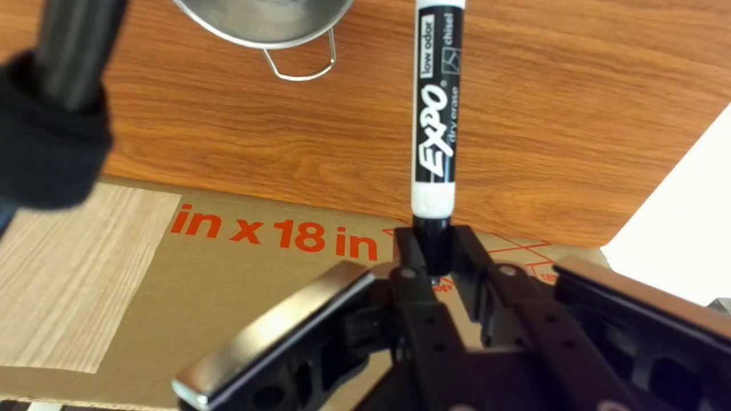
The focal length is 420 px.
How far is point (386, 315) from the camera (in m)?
0.119
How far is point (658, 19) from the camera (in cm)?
24.9
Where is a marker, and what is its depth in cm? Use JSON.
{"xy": [440, 153], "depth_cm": 15.4}
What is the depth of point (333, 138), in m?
0.308
